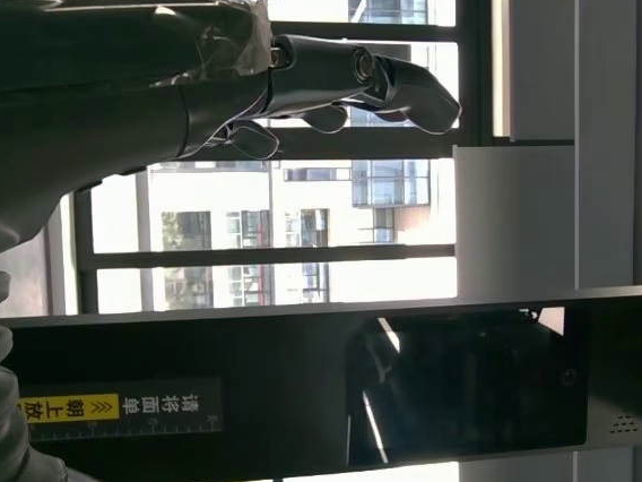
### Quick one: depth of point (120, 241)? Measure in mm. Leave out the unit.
2015

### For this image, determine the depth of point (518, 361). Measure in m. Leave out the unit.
0.380

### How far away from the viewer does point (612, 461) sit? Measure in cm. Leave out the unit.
195.3

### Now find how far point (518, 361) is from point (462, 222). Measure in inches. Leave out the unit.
64.6

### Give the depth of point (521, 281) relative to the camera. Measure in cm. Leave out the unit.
196.2

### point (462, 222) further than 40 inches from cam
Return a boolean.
True

